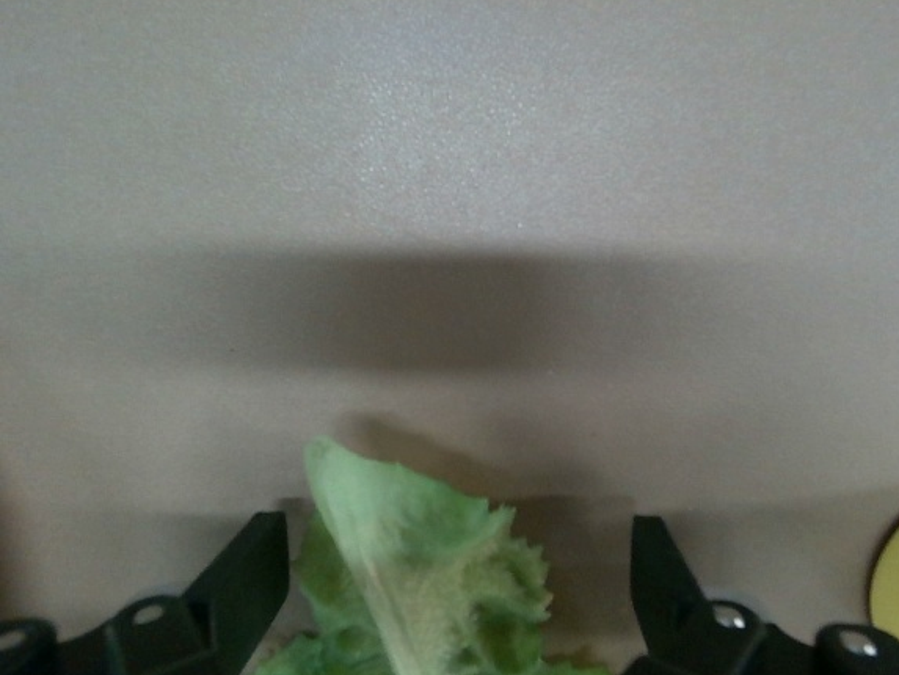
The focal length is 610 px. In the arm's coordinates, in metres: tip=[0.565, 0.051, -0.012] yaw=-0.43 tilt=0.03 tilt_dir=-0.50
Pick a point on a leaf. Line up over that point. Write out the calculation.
Leaf: at (416, 594)
Where the gripper would land: (465, 532)
Error right in the picture ≈ -0.010 m
Error up in the picture ≈ 0.003 m
Picture right, in the arm's axes = (cos(yaw), sin(yaw)) = (cos(-0.43), sin(-0.43)) = (0.909, -0.417)
Picture up, in the arm's axes = (-sin(yaw), cos(yaw)) = (0.417, 0.909)
Move = error right × picture right + error up × picture up = -0.010 × (0.909, -0.417) + 0.003 × (0.417, 0.909) = (-0.008, 0.007) m
Goal = tip + move = (0.565, 0.051) + (-0.008, 0.007) = (0.557, 0.058) m
Distance to move = √((-0.008)² + 0.007²) = 0.011 m
Lined up before moving (within 0.02 m)? 0.011 < 0.02, so yes
